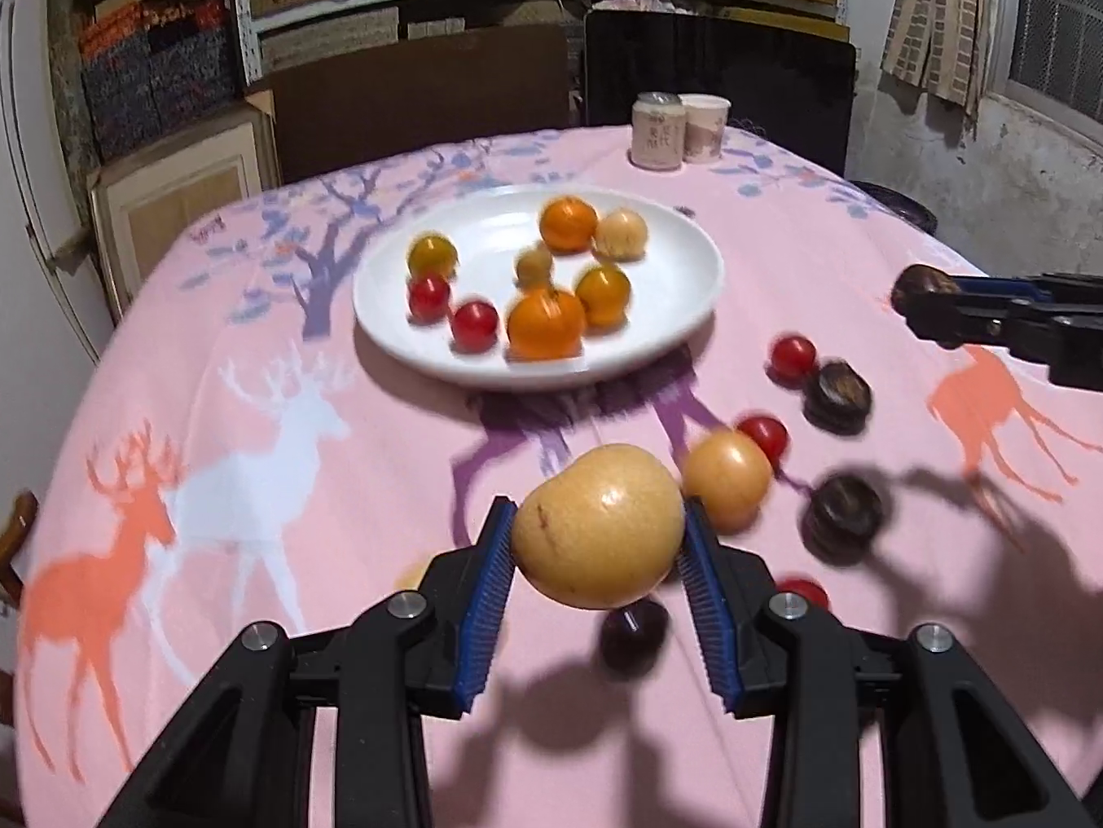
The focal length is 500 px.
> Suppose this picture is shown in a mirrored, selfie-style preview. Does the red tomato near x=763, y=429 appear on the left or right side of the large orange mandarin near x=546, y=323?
left
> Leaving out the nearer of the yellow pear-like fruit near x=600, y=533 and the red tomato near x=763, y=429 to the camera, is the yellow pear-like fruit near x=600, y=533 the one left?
no
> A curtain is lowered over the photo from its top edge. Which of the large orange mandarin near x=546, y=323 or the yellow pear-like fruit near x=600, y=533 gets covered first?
the large orange mandarin
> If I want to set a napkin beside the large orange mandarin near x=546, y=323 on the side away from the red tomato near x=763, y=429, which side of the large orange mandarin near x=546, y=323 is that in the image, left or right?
left
